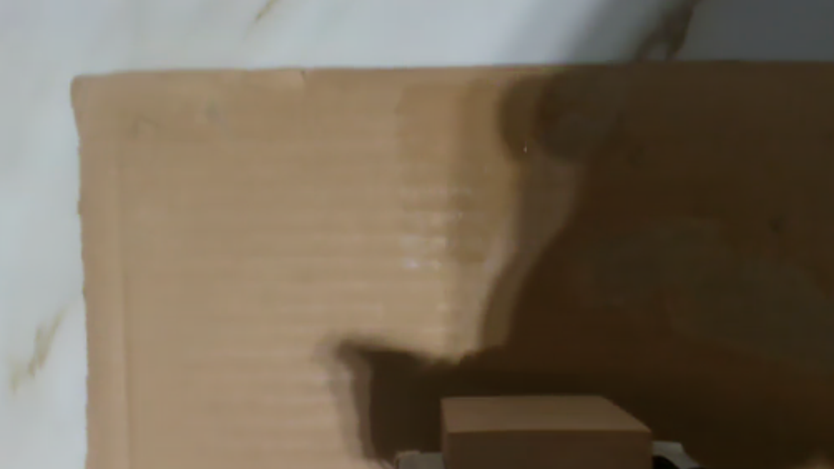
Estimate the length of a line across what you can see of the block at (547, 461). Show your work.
Actual size: about 4.4 cm
Edges: (446, 461), (650, 461)
Size in pixels = 650 - 446 = 204 px
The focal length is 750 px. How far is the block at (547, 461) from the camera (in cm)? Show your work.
Distance from the camera = focal length * actual size / size in pixels = 750 * 4.4 / 204 = 16.2 cm
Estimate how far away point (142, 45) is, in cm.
24.9
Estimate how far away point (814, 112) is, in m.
0.24
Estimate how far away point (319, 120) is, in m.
0.25
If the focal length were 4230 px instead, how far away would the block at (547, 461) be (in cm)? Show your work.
Distance from the camera = focal length * actual size / size in pixels = 4230 * 4.4 / 204 = 91.2 cm
